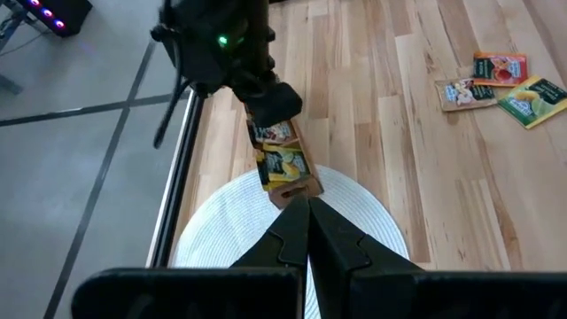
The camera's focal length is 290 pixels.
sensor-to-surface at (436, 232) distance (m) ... 0.383
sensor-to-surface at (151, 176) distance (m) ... 1.762
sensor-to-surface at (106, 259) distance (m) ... 1.582
